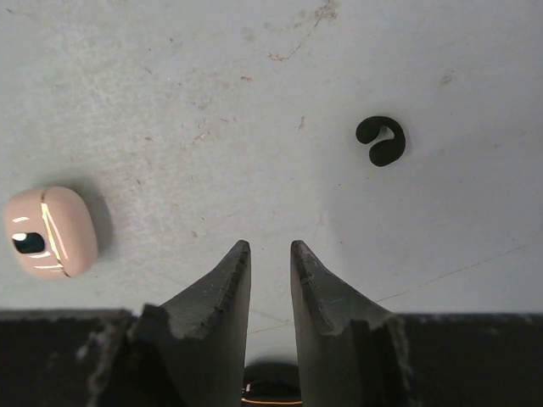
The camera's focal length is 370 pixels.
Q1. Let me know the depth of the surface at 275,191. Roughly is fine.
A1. Maybe 0.21 meters.

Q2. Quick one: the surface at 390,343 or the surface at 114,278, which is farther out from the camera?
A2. the surface at 114,278

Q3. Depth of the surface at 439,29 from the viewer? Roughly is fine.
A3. 0.18 meters, roughly.

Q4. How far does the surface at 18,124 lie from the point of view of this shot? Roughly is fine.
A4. It's 0.20 meters away.

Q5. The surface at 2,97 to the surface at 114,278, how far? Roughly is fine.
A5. I'd say 0.12 meters.

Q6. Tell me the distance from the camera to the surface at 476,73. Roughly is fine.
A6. It's about 0.19 meters away.

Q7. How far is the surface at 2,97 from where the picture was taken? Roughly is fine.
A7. 0.20 meters, roughly.

